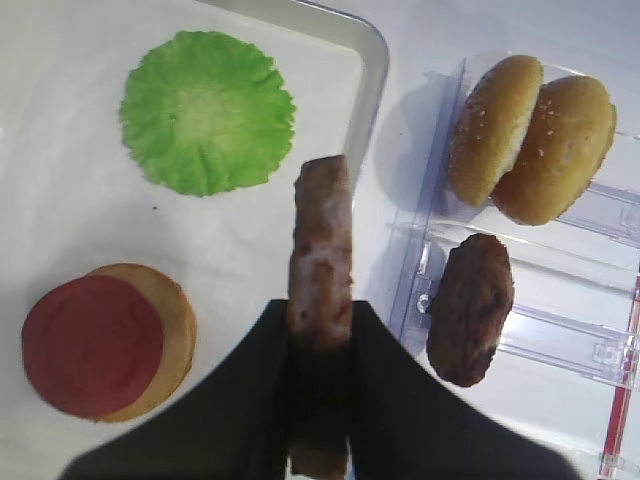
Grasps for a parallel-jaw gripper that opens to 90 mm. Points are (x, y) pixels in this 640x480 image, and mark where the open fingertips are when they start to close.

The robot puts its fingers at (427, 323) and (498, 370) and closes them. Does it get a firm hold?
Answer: Yes

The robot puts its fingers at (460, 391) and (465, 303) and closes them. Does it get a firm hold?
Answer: No

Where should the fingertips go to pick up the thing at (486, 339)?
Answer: [[428, 302], [517, 315]]

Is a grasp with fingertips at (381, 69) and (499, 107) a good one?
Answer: No

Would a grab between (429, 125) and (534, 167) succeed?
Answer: Yes

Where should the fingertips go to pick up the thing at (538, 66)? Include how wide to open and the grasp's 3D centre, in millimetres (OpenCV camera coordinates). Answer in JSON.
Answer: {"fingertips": [[458, 56], [521, 193]], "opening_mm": 88, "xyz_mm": [96, -58, 284]}

